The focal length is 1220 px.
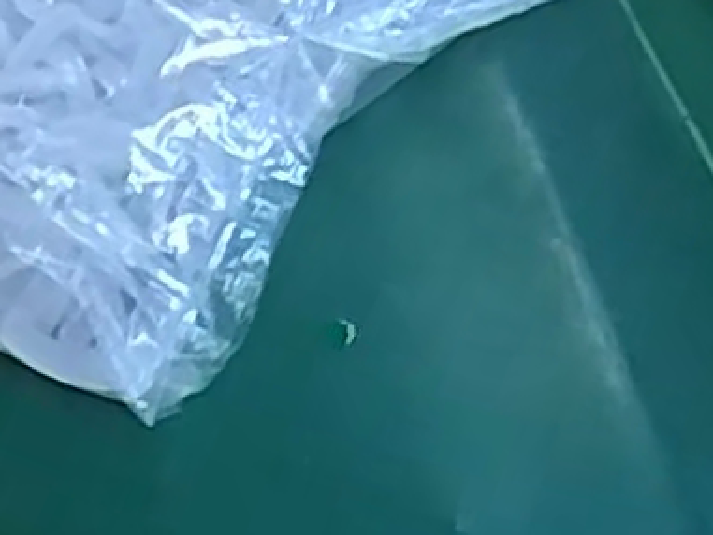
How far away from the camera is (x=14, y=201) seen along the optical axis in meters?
0.331

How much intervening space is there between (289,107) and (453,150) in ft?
0.179

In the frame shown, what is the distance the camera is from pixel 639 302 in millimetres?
337

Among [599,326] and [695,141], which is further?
[695,141]

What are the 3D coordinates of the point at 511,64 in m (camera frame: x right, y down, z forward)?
(0.050, -0.065, 0.389)

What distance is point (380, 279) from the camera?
0.346 metres

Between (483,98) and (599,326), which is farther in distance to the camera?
(483,98)

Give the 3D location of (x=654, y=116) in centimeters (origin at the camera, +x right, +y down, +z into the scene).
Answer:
(9.7, -4.9, 39.2)

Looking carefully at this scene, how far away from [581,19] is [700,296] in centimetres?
11.3

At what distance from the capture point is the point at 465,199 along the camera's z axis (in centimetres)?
36.2

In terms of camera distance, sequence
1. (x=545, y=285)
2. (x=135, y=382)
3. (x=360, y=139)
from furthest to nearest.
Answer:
(x=360, y=139)
(x=545, y=285)
(x=135, y=382)

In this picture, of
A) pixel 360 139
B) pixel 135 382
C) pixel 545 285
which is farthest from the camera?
pixel 360 139

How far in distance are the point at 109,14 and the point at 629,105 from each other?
0.167 m

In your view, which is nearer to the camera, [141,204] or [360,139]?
[141,204]

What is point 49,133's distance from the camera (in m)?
0.342

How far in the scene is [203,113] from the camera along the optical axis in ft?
1.126

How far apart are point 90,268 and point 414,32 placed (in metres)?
0.121

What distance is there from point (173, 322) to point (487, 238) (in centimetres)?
9.4

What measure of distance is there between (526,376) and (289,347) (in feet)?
0.213

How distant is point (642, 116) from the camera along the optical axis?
0.390m

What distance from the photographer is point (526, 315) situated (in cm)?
33.6

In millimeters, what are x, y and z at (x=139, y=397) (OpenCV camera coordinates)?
(-53, 32, 306)

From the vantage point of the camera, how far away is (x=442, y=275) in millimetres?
346
